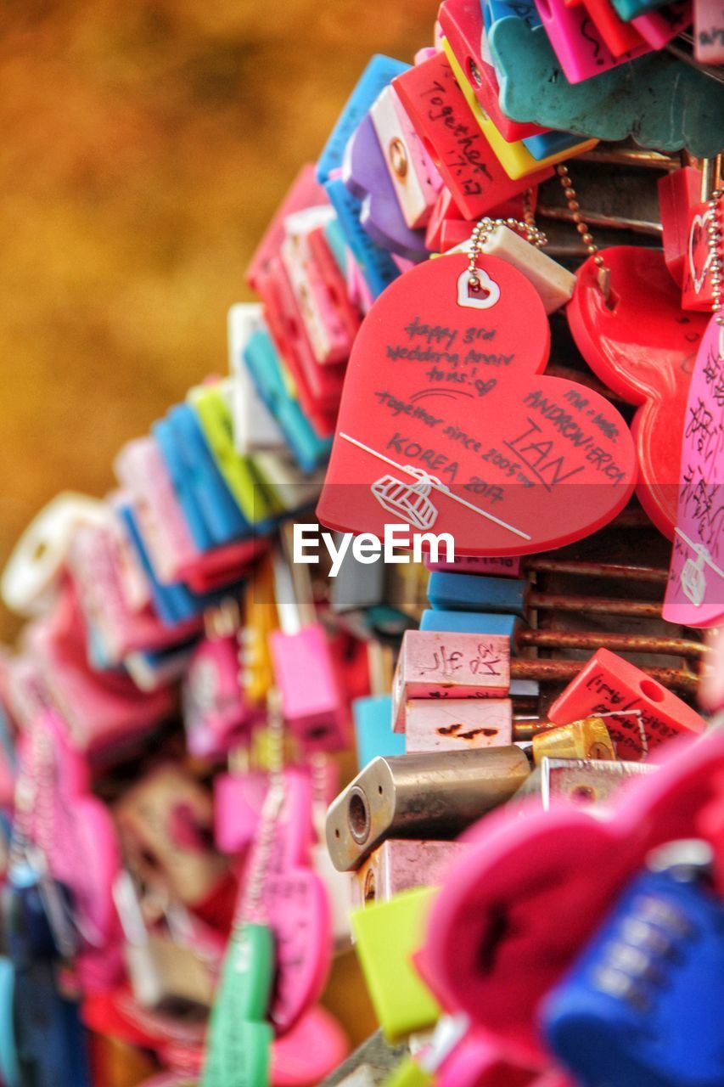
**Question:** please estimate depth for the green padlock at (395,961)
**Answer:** 0.456 meters

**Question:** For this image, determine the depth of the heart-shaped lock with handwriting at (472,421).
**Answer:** 0.531 meters

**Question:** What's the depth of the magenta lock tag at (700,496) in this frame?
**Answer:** 0.515 meters

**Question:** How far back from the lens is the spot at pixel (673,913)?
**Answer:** 0.385 meters

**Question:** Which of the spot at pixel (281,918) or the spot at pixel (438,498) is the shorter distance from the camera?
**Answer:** The spot at pixel (438,498)

